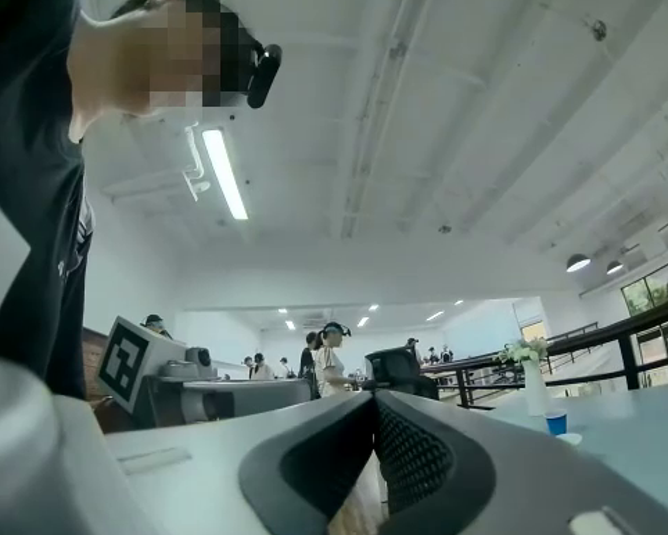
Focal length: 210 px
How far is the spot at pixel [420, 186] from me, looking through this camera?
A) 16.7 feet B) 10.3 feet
B)
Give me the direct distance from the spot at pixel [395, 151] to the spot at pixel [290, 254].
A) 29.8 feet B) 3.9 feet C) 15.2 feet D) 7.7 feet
D)
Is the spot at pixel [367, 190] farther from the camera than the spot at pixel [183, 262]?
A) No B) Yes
A)
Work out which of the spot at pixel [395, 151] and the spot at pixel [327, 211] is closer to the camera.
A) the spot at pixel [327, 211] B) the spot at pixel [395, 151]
B)
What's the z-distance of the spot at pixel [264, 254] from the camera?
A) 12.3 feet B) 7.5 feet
A)
